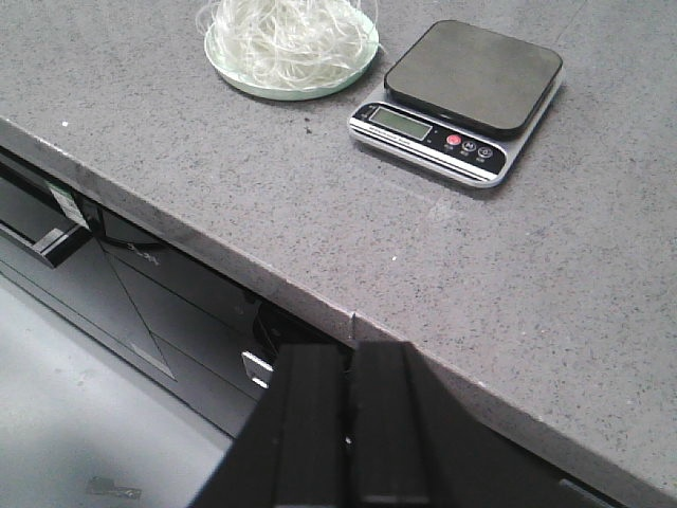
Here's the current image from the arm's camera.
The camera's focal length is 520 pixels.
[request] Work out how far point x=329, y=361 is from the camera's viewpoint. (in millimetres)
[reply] 100
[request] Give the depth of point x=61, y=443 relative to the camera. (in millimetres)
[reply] 1161
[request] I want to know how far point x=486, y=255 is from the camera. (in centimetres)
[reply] 40.5
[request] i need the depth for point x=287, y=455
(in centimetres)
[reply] 7.5
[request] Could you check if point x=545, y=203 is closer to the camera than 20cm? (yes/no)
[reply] No.
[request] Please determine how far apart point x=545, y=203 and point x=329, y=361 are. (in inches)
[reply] 15.2
